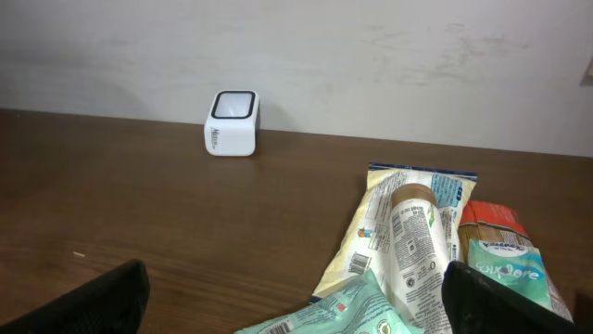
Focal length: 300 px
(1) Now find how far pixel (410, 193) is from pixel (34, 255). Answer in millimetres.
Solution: Roughly 423 mm.
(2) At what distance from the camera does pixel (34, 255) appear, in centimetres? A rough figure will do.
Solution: Roughly 34 cm.
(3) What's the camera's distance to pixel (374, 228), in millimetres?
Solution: Roughly 334 mm.
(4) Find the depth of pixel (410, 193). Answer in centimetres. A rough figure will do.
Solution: Roughly 32 cm.
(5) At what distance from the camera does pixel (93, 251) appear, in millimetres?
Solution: Roughly 343 mm.
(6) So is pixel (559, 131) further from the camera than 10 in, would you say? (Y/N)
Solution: Y.
